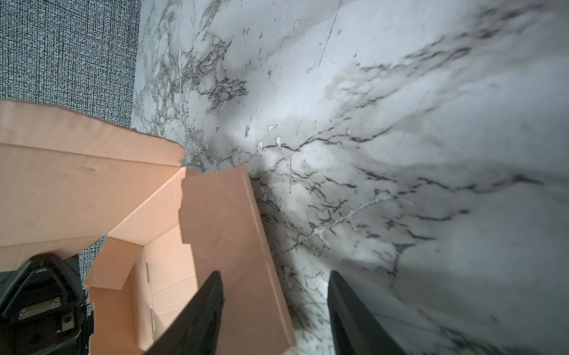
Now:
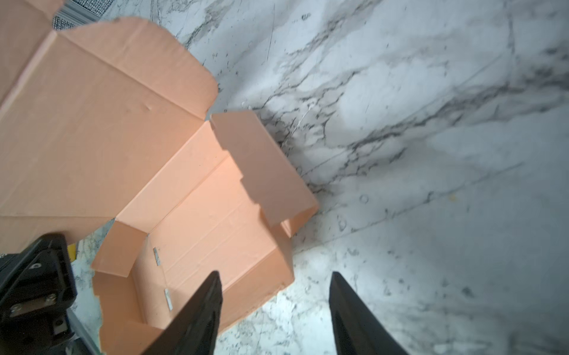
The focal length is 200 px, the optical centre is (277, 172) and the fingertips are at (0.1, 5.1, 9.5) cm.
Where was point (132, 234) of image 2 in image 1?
[126, 247]
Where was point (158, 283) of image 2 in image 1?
[147, 300]
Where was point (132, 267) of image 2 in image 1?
[127, 277]
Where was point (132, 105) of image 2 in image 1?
[69, 170]
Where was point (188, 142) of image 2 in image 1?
[166, 184]
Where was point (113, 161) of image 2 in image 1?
[74, 208]
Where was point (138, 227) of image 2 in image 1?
[132, 241]
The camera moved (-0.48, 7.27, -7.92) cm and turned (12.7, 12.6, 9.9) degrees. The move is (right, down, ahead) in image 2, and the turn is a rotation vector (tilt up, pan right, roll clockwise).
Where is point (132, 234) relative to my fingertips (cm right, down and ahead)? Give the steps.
Same point in image 1: (126, 247)
Lens distortion: small
Corrected for the turn = (126, 247) rotated by (-12.7, -12.6, -9.9) degrees = (34, 373)
Disparity in y = 373 − 234 = 139 px
Pixels from centre = 373 − 172 = 201 px
Depth = (focal length × move down − pixels from centre × move ahead) / disparity = (200 × 7.27 − 201 × (-7.92)) / 139 = (1454 − (-1591.92)) / 139 = 3045.92 / 139 = 21.9 cm
Right of the camera ≈ -15.9 cm
Down from the camera ≈ 6.4 cm
From the fingertips = (right, down, depth) − fingertips = (-15.9, 6.4, 21.9) − (0.1, 5.1, 9.5) = (-16.0, 1.3, 12.4) cm
If I closed now, would that point be between the fingertips? no
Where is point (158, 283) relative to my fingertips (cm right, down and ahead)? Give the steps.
Same point in image 1: (147, 300)
Lens distortion: small
Corrected for the turn = (147, 300) rotated by (-12.7, -12.6, -9.9) degrees = (70, 453)
Disparity in y = 453 − 283 = 170 px
Pixels from centre = 453 − 172 = 281 px
Depth = (focal length × move down − pixels from centre × move ahead) / disparity = (200 × 7.27 − 281 × (-7.92)) / 170 = (1454 − (-2225.52)) / 170 = 3679.52 / 170 = 21.6 cm
Right of the camera ≈ -12.9 cm
Down from the camera ≈ 11.3 cm
From the fingertips = (right, down, depth) − fingertips = (-12.9, 11.3, 21.6) − (0.1, 5.1, 9.5) = (-13.0, 6.2, 12.1) cm
If I closed now, would that point be between the fingertips? no
